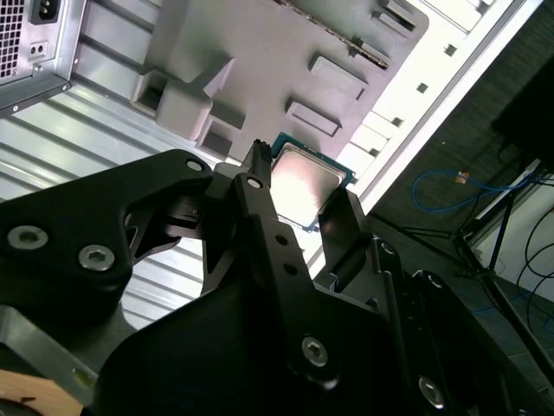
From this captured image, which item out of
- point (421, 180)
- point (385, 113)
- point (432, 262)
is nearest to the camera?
point (385, 113)

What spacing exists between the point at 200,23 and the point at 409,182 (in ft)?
3.930

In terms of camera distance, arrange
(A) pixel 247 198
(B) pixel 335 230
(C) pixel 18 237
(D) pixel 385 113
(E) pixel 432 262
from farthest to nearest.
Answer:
(E) pixel 432 262 → (D) pixel 385 113 → (B) pixel 335 230 → (A) pixel 247 198 → (C) pixel 18 237

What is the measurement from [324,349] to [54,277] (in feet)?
0.171

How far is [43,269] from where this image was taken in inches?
2.38

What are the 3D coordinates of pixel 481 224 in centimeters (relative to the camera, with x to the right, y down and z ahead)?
(78.4, 7.5, 129.6)

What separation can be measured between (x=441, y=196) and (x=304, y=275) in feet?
4.763

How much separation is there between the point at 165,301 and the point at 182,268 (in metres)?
0.075

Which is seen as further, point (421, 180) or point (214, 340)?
point (421, 180)

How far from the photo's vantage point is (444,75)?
0.333m

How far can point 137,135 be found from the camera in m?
0.377

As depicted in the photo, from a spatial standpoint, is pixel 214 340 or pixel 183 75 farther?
pixel 183 75

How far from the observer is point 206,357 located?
6.3 cm

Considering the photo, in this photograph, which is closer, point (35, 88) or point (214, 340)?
point (214, 340)

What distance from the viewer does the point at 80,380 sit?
0.203ft

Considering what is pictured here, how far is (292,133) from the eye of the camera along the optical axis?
0.362m

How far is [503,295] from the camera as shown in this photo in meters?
1.088

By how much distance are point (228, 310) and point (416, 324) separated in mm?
49

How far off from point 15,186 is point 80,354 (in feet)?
1.501

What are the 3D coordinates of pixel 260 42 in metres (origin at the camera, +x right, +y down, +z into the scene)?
(-0.015, -0.150, 0.316)

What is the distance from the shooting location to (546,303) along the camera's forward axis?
1.515 metres

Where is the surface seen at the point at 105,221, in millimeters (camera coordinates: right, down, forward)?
(-38, 4, 75)

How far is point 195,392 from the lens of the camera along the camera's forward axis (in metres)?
0.057
